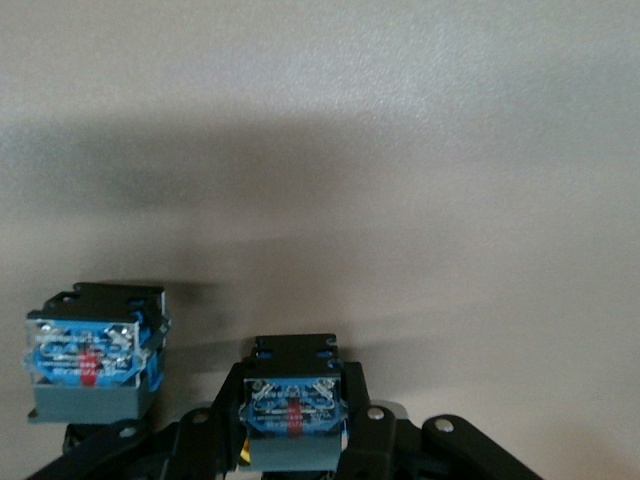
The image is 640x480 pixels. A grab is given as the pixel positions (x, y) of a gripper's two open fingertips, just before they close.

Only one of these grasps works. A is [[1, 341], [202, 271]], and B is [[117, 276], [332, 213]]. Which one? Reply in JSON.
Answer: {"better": "A", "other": "finger_hits_object"}

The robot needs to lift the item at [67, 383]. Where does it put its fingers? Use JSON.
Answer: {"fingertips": [[97, 427], [121, 236]]}

